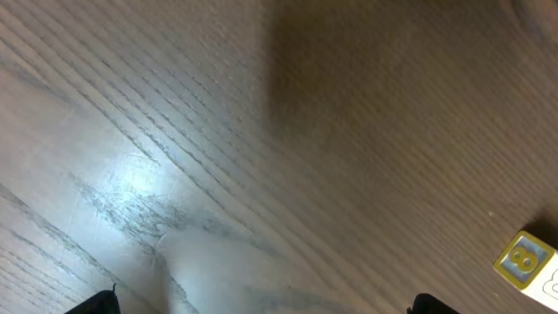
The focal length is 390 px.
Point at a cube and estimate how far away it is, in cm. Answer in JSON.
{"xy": [547, 276], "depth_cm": 20.9}
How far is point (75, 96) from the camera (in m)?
0.202
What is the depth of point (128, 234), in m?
0.226
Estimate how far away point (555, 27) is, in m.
0.203
